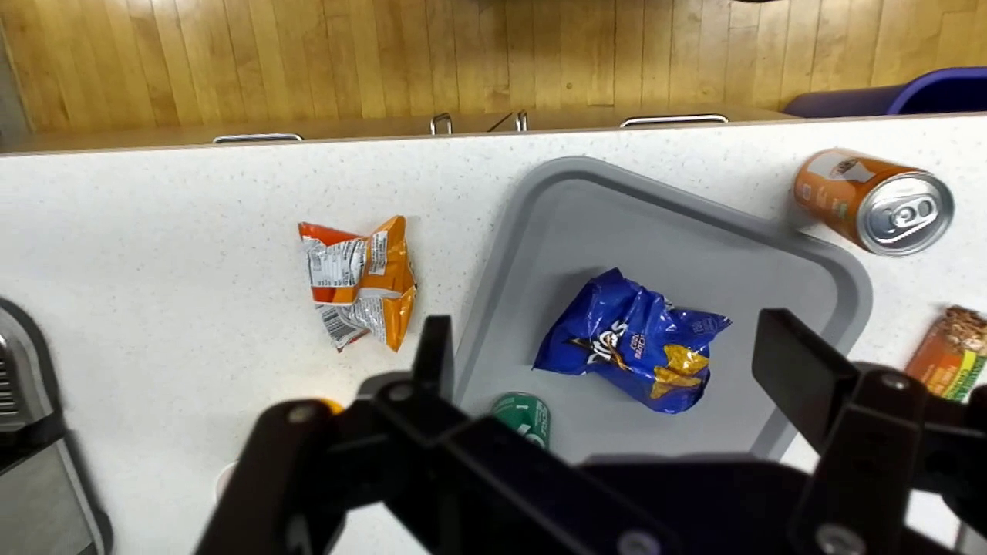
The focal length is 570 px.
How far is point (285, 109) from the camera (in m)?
1.38
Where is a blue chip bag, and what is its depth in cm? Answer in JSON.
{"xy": [621, 336], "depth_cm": 45.8}
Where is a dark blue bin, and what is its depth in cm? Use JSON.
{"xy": [947, 89], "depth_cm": 89.4}
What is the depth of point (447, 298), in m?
0.51
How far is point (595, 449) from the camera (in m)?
0.54
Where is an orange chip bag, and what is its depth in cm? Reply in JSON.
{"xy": [361, 278], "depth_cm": 45.2}
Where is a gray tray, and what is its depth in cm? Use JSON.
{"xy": [594, 218], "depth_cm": 46.7}
